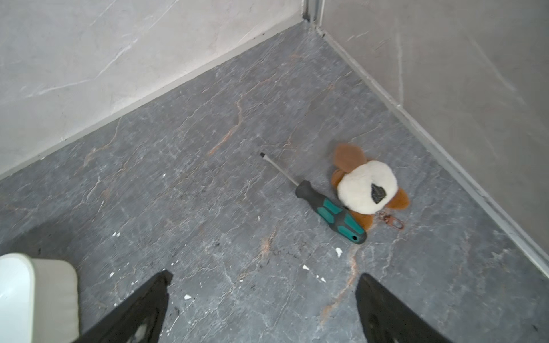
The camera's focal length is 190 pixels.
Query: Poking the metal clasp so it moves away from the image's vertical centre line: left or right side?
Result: left
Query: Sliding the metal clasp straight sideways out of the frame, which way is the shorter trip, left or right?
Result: right
